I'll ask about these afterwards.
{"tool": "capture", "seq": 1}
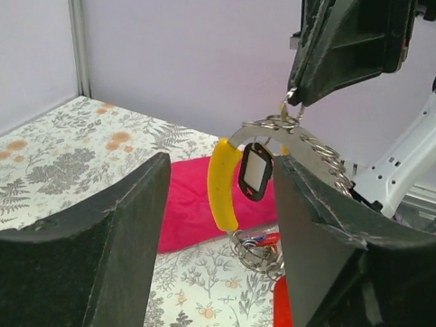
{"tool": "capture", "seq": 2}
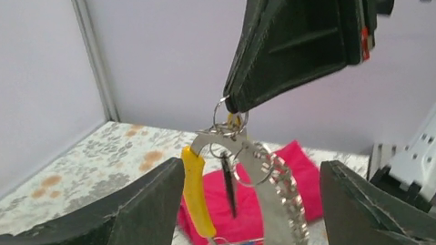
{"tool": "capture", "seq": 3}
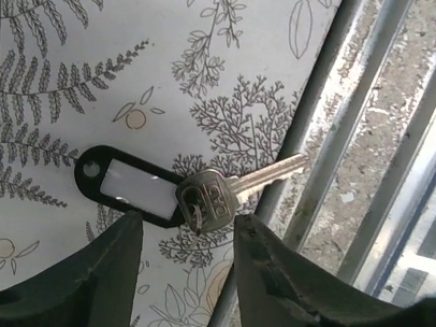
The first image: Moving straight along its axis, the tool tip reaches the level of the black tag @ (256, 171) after 25 mm.
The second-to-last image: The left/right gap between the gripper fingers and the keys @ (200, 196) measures 31 mm left.
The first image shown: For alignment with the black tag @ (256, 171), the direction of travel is right.
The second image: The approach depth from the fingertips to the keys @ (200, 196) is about 22 mm.
